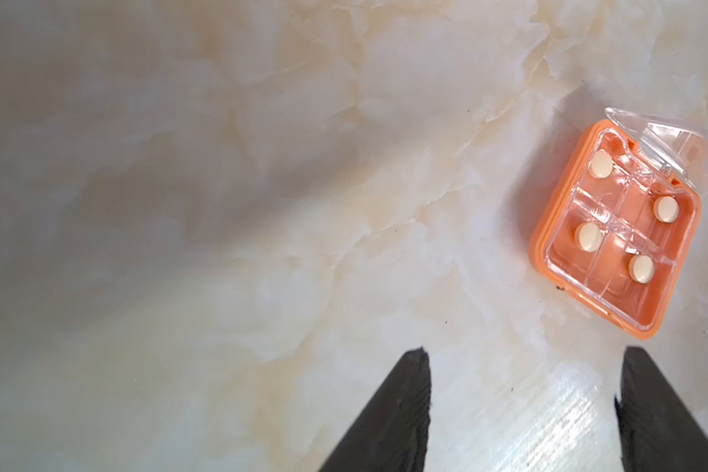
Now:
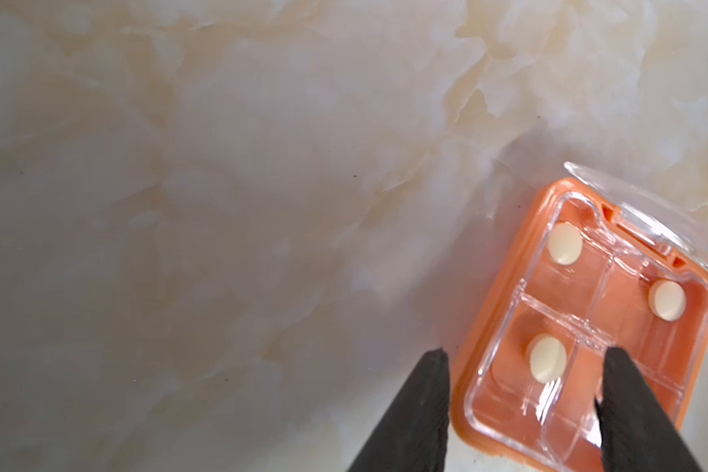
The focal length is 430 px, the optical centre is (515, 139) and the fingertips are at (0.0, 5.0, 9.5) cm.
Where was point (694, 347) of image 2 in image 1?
[683, 239]
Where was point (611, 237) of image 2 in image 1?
[631, 162]
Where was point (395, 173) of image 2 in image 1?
[492, 111]
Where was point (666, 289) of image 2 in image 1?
[665, 201]
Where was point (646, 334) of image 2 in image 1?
[651, 230]
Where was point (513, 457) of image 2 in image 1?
[569, 291]
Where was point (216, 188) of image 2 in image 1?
[388, 111]
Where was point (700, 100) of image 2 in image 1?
[692, 77]
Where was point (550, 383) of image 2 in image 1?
[591, 253]
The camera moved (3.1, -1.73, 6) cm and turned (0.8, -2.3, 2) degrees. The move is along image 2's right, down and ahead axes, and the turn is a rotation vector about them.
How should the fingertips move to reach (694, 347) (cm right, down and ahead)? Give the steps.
In image 1: (683, 239)
Lens distortion: small
Without the rotation = (683, 239) rotated by (-0.8, 2.3, -2) degrees = (707, 241)
Parallax in y = 241 - 347 = -106 px
Pixels from centre = 241 - 139 = 102 px
Depth = (focal length * move down - pixels from centre * move ahead) / parallax = (430 * (-1.73) - 102 * 6) / (-106) = (-743.9 - 612) / (-106) = -1355.9 / (-106) = 12.8 cm
Right of the camera ≈ 5.3 cm
Down from the camera ≈ 5.8 cm
Offset = (right, down, depth) - fingertips = (5.3, 5.8, 12.8) - (0.0, 5.0, 9.5) = (5.3, 0.8, 3.3) cm
Would closing now pinch that exact spot? no
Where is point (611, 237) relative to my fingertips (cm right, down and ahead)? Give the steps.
In image 1: (631, 162)
Lens distortion: small
Without the rotation = (631, 162) rotated by (-0.8, 2.3, -2) degrees = (651, 164)
Parallax in y = 164 - 237 = -73 px
Pixels from centre = 164 - 139 = 25 px
Depth = (focal length * move down - pixels from centre * move ahead) / parallax = (430 * (-1.73) - 25 * 6) / (-73) = (-743.9 - 150) / (-73) = -893.9 / (-73) = 12.2 cm
Right of the camera ≈ 2.7 cm
Down from the camera ≈ 2.6 cm
Offset = (right, down, depth) - fingertips = (2.7, 2.6, 12.2) - (0.0, 5.0, 9.5) = (2.7, -2.4, 2.7) cm
Would closing now pinch that exact spot? no
